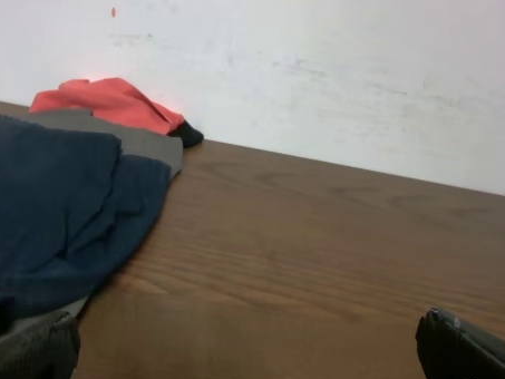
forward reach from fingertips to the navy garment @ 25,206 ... 0.205 m
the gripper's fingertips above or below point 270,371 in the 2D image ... above
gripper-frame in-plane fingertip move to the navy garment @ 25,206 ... 0.193 m to the left and 0.068 m down
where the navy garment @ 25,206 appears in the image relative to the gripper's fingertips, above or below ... above
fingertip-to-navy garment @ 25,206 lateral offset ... 0.193 m to the left
